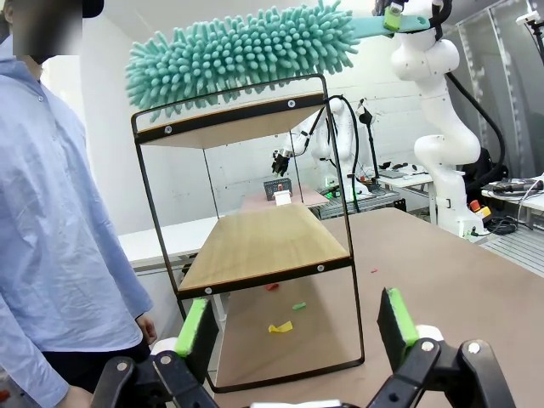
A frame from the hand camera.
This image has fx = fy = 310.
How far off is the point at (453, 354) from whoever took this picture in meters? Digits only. 0.09
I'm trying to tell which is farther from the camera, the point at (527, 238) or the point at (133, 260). point at (133, 260)
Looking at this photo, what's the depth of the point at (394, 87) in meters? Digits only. 3.60
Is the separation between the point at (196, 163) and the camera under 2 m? nope
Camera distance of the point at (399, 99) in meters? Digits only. 3.64
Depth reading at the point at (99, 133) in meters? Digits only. 1.91
